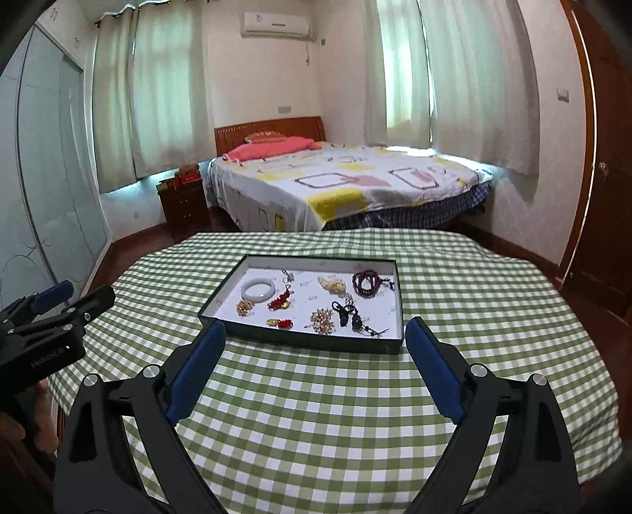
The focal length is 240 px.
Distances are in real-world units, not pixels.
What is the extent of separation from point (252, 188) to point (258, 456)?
46.03 inches

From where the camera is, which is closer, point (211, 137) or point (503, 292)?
point (503, 292)

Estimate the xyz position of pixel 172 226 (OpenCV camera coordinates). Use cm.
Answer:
(-141.3, -28.4, 209.8)

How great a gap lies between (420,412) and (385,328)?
15.6cm

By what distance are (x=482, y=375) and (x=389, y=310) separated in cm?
34.8

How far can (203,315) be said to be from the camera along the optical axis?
1.220 ft

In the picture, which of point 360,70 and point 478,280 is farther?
point 360,70

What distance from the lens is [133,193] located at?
2.01 metres

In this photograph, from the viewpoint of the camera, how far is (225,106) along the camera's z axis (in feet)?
7.29

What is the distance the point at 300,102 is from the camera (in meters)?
2.66

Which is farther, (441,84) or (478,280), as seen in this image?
(441,84)

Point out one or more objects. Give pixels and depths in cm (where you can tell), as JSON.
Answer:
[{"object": "white bangle", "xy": [258, 290]}, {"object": "dark red bead string", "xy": [367, 280]}, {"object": "dark green tray", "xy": [300, 339], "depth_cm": 33.9}]

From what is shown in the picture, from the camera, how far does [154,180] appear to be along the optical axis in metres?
2.09

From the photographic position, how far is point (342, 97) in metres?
2.38

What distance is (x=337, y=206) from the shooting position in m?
0.81

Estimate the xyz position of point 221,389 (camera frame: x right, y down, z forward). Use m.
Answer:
(-0.132, 0.188, 0.285)

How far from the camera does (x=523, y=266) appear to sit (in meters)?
0.47

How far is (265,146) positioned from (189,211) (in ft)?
3.20
